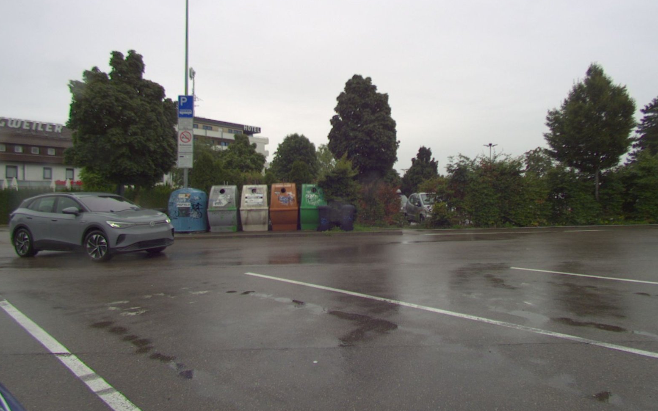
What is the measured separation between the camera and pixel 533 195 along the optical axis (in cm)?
1661

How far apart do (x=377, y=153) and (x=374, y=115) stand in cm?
222

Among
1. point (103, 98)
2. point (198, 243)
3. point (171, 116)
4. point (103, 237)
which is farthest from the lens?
point (171, 116)

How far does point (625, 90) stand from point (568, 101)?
2148 mm

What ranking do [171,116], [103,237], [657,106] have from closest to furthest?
[103,237] < [171,116] < [657,106]

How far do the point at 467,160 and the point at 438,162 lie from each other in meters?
40.7

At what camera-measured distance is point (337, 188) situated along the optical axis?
50.6 ft

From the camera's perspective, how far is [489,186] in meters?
16.8

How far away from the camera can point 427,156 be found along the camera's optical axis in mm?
56491

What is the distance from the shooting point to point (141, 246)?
1020 centimetres

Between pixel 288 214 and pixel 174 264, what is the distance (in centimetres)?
439

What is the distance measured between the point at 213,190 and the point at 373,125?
7.63m

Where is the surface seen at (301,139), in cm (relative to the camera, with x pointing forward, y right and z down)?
(6096, -394, -939)

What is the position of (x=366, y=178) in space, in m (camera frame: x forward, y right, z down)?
(19.83, 1.79, -1.25)

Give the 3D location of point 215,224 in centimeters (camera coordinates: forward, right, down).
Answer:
(1525, -405, 66)

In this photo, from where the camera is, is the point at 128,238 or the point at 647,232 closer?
the point at 128,238

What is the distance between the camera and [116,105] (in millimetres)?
16537

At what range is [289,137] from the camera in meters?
62.5

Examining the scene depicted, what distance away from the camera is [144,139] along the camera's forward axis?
17.0m

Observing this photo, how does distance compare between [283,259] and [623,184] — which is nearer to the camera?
[283,259]

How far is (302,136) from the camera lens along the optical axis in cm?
6154

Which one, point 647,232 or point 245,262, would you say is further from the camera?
point 647,232

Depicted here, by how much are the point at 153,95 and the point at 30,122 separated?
50.8 m
